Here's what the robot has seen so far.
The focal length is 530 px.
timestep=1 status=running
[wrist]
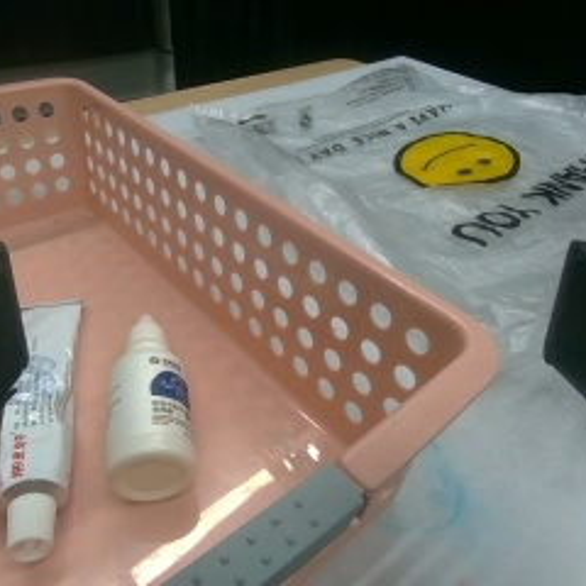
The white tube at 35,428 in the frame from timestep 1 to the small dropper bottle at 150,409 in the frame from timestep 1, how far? approximately 45 millimeters
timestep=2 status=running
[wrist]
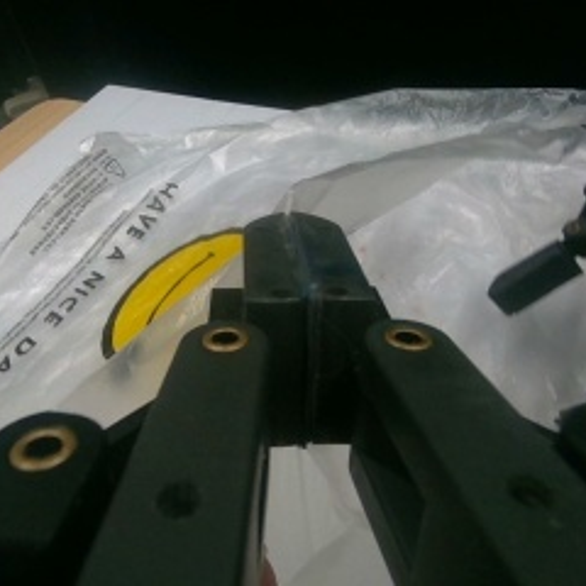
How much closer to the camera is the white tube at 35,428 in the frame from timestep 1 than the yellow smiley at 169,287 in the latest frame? 130 millimeters
